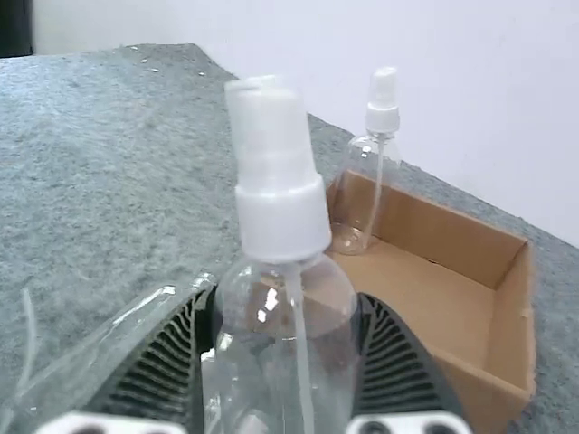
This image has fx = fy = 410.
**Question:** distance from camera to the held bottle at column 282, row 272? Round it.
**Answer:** In camera coordinates, the held bottle at column 282, row 272 has a depth of 4 inches.

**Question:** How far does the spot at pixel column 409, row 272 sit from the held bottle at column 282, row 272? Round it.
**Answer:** distance from the held bottle at column 282, row 272 to the spot at pixel column 409, row 272 is roughly 10 inches

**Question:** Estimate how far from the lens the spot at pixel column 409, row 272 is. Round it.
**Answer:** The z-distance from the camera to the spot at pixel column 409, row 272 is 13 inches.

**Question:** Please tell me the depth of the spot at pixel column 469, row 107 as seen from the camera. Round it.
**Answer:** The picture puts the spot at pixel column 469, row 107 at a depth of 17 inches.

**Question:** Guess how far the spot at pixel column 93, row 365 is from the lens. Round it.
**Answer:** The z-distance from the camera to the spot at pixel column 93, row 365 is 9 inches.

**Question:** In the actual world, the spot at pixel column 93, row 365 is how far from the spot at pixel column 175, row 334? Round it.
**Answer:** The segment joining the spot at pixel column 93, row 365 and the spot at pixel column 175, row 334 has a length of 6 inches.

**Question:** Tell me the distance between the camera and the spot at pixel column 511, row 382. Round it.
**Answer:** The spot at pixel column 511, row 382 lies at roughly 9 inches from the camera.

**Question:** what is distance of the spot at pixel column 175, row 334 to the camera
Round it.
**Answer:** The range from the camera to the spot at pixel column 175, row 334 is 4 inches.

